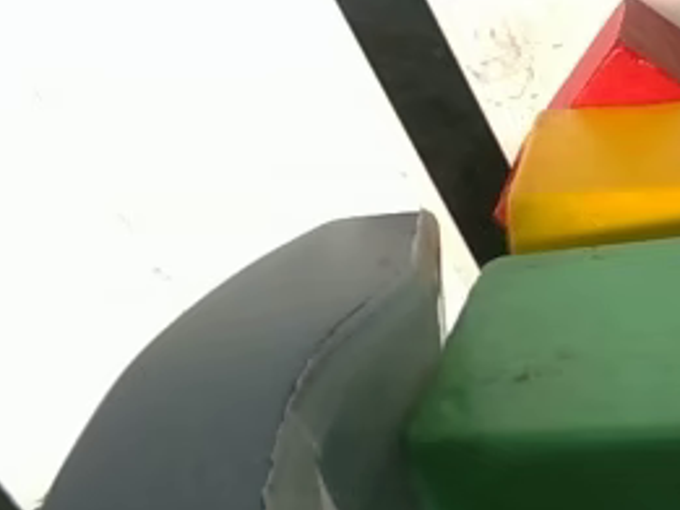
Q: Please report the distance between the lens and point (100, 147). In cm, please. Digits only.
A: 25.5
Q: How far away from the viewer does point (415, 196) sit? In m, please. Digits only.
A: 0.237
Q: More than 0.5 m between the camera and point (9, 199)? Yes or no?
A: no
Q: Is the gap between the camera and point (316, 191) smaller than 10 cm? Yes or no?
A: no
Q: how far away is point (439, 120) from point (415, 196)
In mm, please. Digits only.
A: 19
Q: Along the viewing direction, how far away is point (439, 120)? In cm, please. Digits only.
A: 22.8
